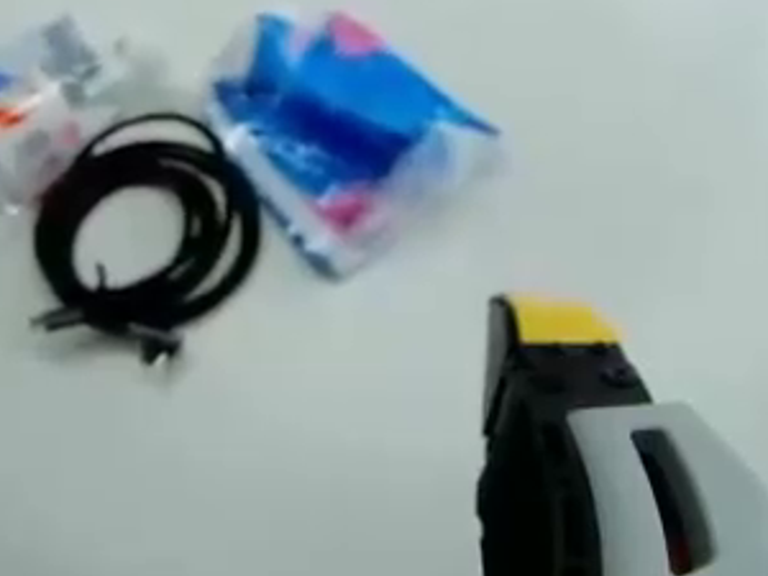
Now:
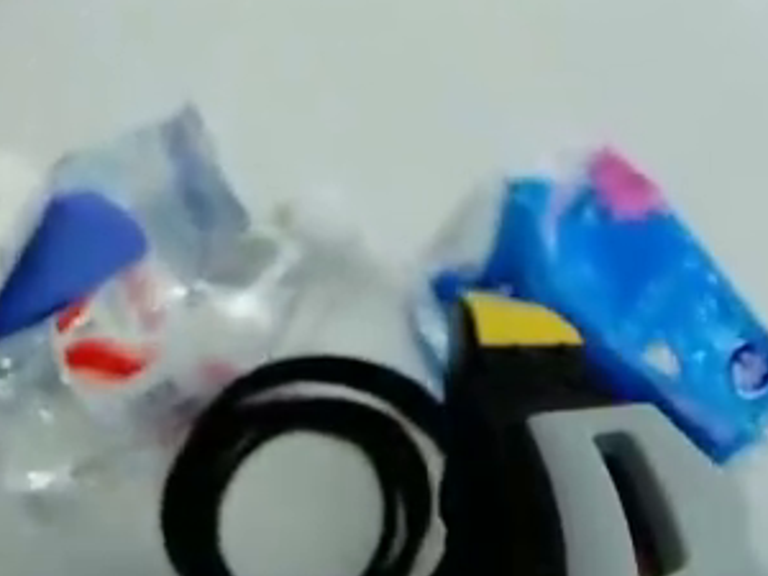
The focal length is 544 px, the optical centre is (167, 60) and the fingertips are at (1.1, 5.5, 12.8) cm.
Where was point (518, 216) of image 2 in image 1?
[266, 40]
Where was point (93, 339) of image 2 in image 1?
out of view
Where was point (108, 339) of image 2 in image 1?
[4, 105]
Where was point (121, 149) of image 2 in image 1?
[15, 44]
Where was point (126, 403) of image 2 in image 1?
[13, 147]
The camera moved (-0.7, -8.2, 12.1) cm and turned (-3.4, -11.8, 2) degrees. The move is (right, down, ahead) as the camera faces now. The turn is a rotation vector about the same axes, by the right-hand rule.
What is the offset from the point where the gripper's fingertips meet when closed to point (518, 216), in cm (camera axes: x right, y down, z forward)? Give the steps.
In image 1: (266, 40)
Lens distortion: too large to triangulate
Depth by eye ≈ 14.5 cm
Right of the camera ≈ 11.4 cm
Down from the camera ≈ 5.1 cm
Offset = (right, down, depth) - fingertips = (11.4, 5.1, 14.5) - (1.1, 5.5, 12.8) = (10.3, -0.4, 1.7) cm
Would the fingertips close on that exact spot? no
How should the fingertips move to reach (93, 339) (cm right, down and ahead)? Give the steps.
In image 1: out of view, so can't triangulate
Depth by eye ≈ 16.2 cm
Right of the camera ≈ -2.4 cm
Down from the camera ≈ 9.2 cm
Offset = (right, down, depth) - fingertips = (-2.4, 9.2, 16.2) - (1.1, 5.5, 12.8) = (-3.5, 3.7, 3.4) cm
Would the fingertips close on that exact spot? no
